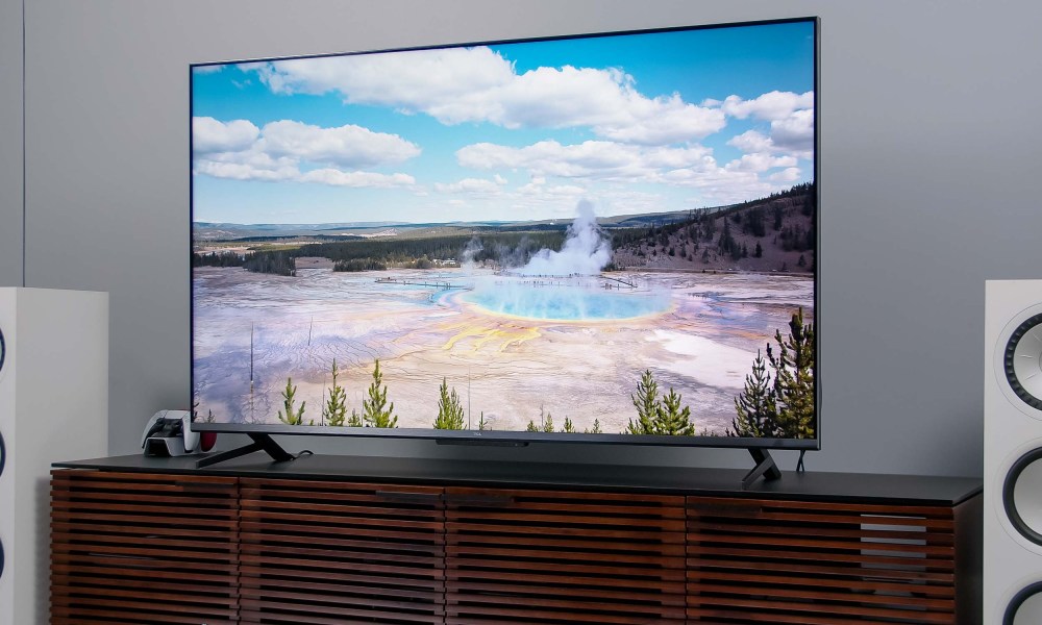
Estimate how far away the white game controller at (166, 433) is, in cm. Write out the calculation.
Opposite edges: (141, 436), (200, 436)
True size ≈ 18.9 cm
Size in pixels = 200 − 141 = 59 px
Focal length ≈ 910 px
Distance from the camera = focal length × true size / size in pixels = 910 × 18.9 / 59 = 291.5 cm
